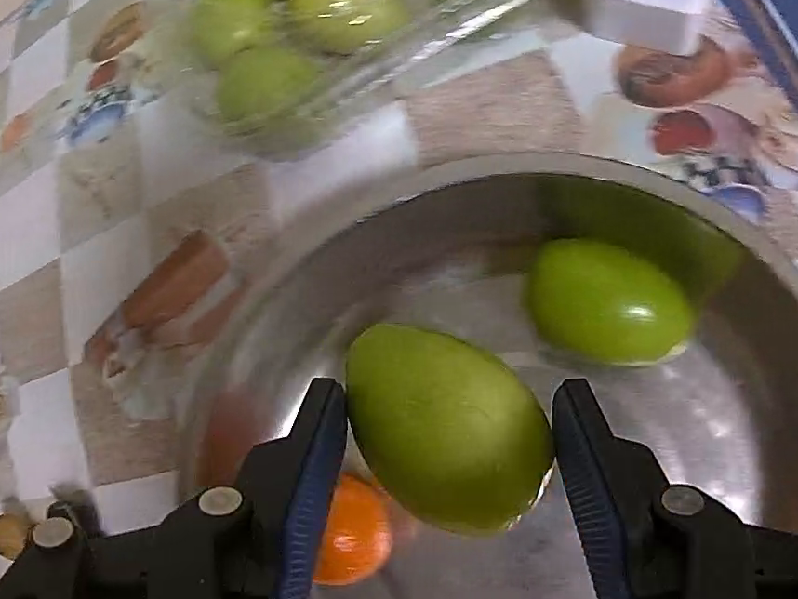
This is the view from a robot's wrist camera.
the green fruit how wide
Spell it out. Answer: Five centimetres.
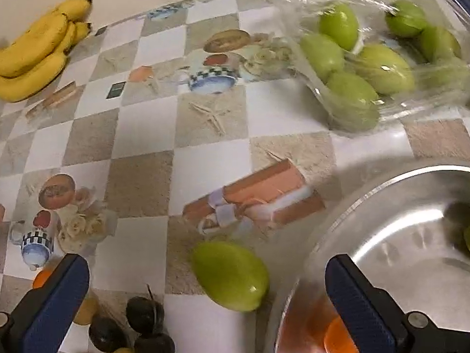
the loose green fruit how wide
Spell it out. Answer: Four centimetres.
